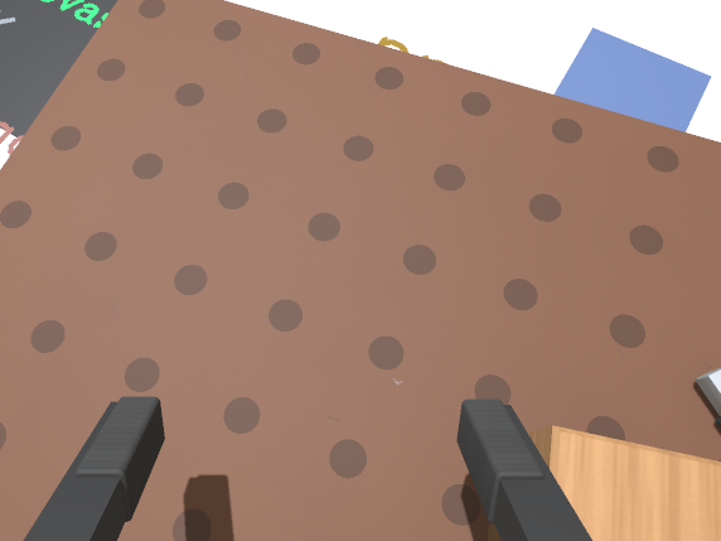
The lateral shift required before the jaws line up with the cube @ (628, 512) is 0.064 m right.
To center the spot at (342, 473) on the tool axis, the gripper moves 0.008 m right and 0.033 m down.
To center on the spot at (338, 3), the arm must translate right.
